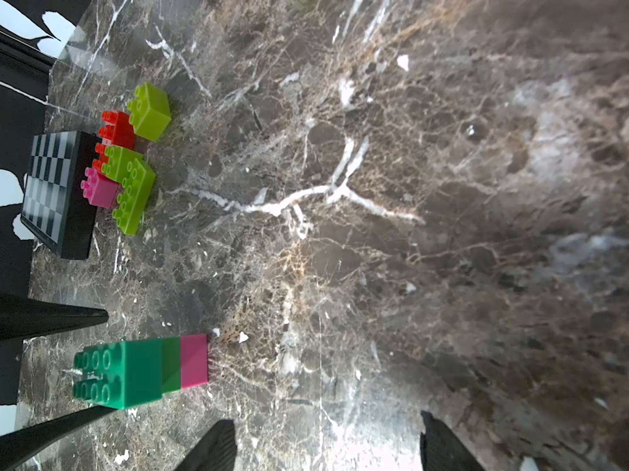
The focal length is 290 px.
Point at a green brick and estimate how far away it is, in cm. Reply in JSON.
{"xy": [149, 119], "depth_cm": 25.8}
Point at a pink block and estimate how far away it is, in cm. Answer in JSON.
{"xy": [195, 343], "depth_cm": 19.6}
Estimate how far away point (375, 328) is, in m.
0.131
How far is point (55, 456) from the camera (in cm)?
38.3
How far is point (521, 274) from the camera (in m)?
0.101
